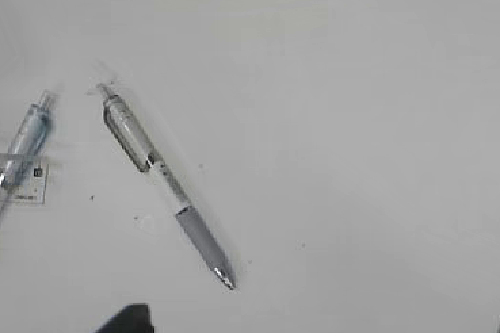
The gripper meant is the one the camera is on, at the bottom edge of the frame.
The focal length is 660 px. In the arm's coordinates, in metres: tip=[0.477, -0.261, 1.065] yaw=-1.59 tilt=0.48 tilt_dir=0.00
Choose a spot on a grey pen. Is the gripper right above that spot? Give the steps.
Grey pen: at (121, 122)
Spot straight below the gripper: (318, 250)
Error right in the picture ≈ -0.119 m
Error up in the picture ≈ 0.078 m
Picture right, in the arm's axes = (cos(yaw), sin(yaw)) = (cos(-1.59), sin(-1.59)) = (-0.019, -1.000)
Picture up, in the arm's axes = (-sin(yaw), cos(yaw)) = (1.000, -0.019)
Move = error right × picture right + error up × picture up = -0.119 × (-0.019, -1.000) + 0.078 × (1.000, -0.019) = (0.080, 0.118) m
Target = tip + move = (0.477, -0.261) + (0.080, 0.118) = (0.557, -0.143) m
Distance to move = √(0.080² + 0.118²) = 0.143 m
Lined up (within 0.02 m)? 0.143 ≥ 0.02, so no
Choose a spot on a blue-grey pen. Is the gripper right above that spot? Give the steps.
Blue-grey pen: at (34, 131)
Spot straight below the gripper: (318, 250)
Error right in the picture ≈ -0.173 m
Error up in the picture ≈ 0.074 m
Picture right, in the arm's axes = (cos(yaw), sin(yaw)) = (cos(-1.59), sin(-1.59)) = (-0.019, -1.000)
Picture up, in the arm's axes = (-sin(yaw), cos(yaw)) = (1.000, -0.019)
Move = error right × picture right + error up × picture up = -0.173 × (-0.019, -1.000) + 0.074 × (1.000, -0.019) = (0.077, 0.172) m
Target = tip + move = (0.477, -0.261) + (0.077, 0.172) = (0.554, -0.089) m
Distance to move = √(0.077² + 0.172²) = 0.188 m
Lined up (within 0.02 m)? 0.188 ≥ 0.02, so no
